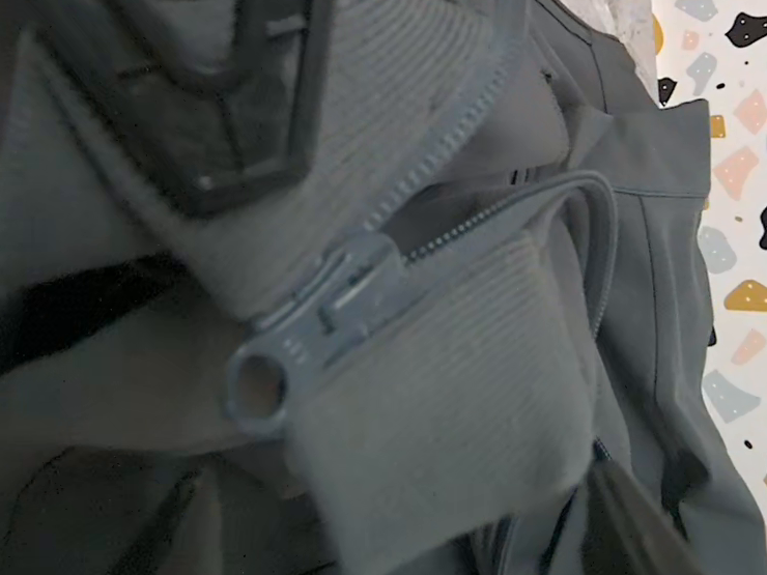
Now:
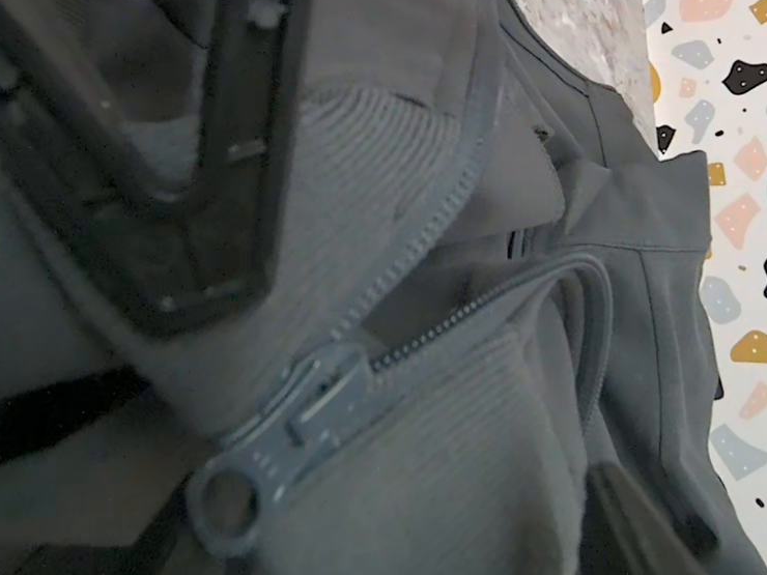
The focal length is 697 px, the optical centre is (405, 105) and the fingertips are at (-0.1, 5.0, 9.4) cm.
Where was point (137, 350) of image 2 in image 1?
[174, 231]
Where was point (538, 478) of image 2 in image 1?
[555, 375]
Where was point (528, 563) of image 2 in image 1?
[547, 451]
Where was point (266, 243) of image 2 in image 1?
[305, 124]
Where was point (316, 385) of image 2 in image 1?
[348, 276]
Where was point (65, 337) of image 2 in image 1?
[101, 219]
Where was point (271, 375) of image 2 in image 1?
[305, 263]
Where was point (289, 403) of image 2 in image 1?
[322, 291]
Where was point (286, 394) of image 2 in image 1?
[319, 282]
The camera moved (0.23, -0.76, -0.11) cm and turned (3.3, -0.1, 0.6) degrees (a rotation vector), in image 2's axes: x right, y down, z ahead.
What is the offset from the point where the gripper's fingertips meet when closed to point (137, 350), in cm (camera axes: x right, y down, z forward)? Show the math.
Same point in image 1: (174, 231)
Lens distortion: small, but non-square pixels can throw off triangulation
Depth: about 8.0 cm
Right of the camera: about -3.1 cm
Down from the camera: about 2.6 cm
From the fingertips = (right, down, depth) - fingertips = (-3.1, 2.6, 8.0) - (-0.1, 5.0, 9.4) = (-3.0, -2.4, -1.4) cm
Between the fingers? no
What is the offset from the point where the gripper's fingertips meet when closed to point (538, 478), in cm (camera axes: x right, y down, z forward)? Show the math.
Same point in image 1: (555, 375)
Lens distortion: small, but non-square pixels can throw off triangulation
Depth: about 10.3 cm
Right of the camera: about 2.0 cm
Down from the camera: about 5.2 cm
From the fingertips = (right, down, depth) - fingertips = (2.0, 5.2, 10.3) - (-0.1, 5.0, 9.4) = (2.1, 0.2, 0.9) cm
Between the fingers? maybe
